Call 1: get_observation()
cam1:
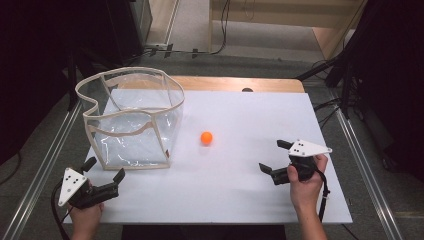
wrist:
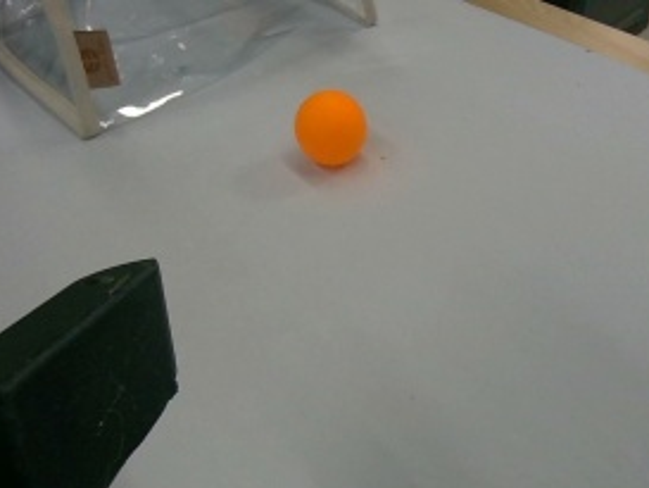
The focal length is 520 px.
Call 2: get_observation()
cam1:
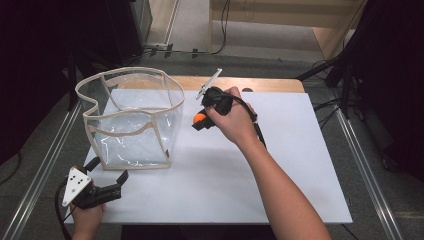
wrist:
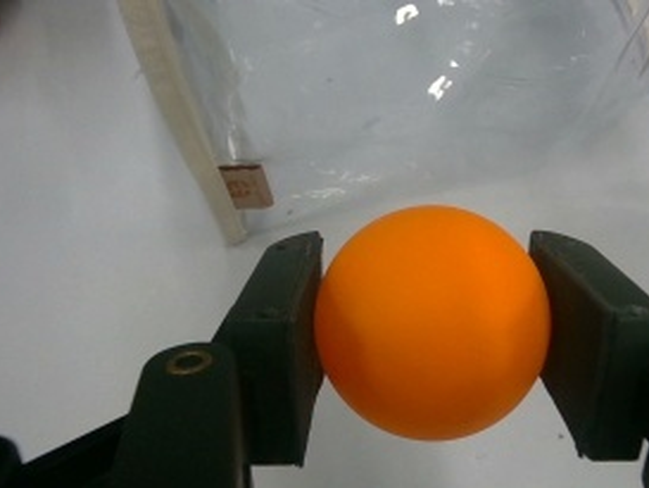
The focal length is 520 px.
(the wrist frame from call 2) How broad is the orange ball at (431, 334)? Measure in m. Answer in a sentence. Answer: A gripper closing on the orange ball at (431, 334) needs an opening of about 0.041m.
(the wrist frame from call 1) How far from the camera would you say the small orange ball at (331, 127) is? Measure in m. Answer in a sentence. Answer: The small orange ball at (331, 127) lies at roughly 0.272m from the camera.
